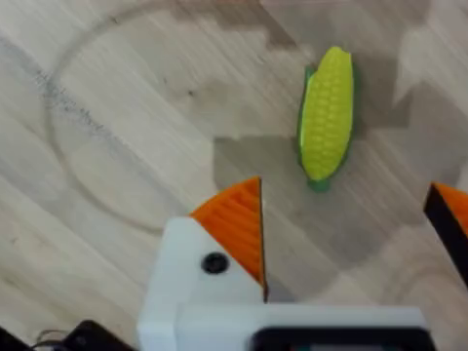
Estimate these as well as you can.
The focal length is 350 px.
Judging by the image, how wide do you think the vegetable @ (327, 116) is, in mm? Around 36mm.
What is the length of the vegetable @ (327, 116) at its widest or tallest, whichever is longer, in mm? Around 96mm.
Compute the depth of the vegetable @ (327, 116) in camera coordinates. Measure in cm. Around 23.1cm.
